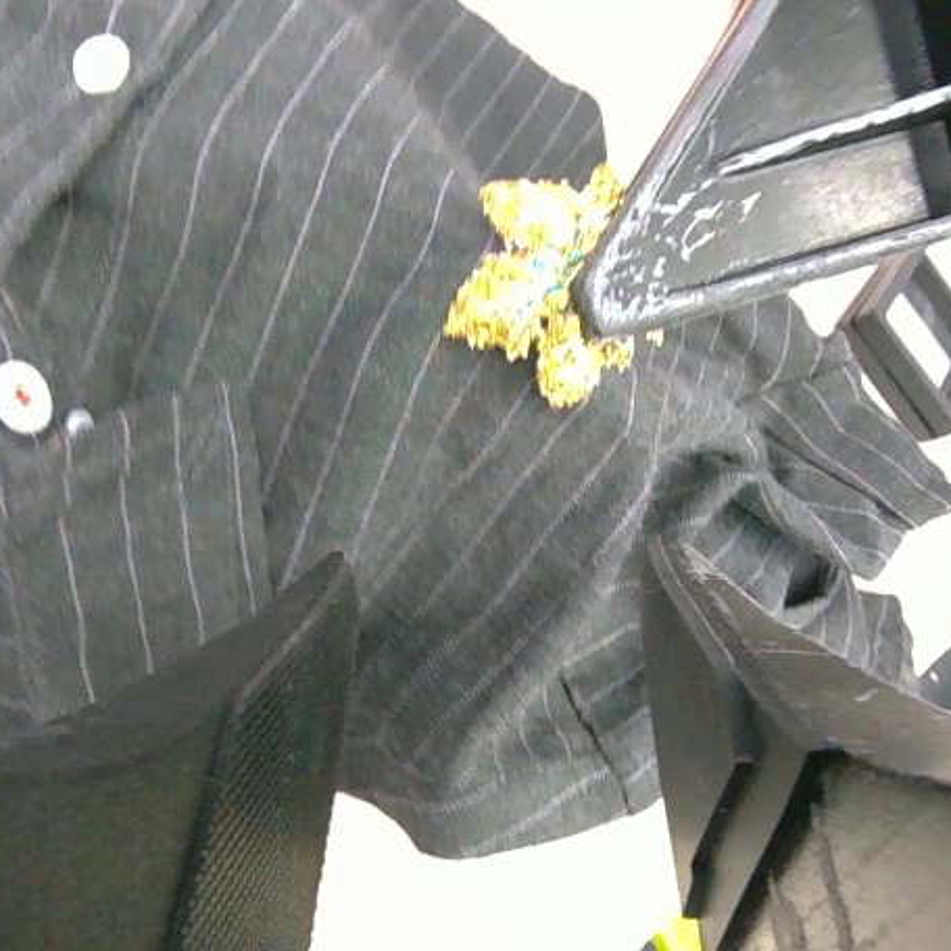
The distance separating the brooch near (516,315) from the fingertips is 50mm.
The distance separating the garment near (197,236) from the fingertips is 97mm.
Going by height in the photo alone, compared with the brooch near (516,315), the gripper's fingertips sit lower.
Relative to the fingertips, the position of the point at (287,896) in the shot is lower.
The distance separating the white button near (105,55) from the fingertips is 133mm.
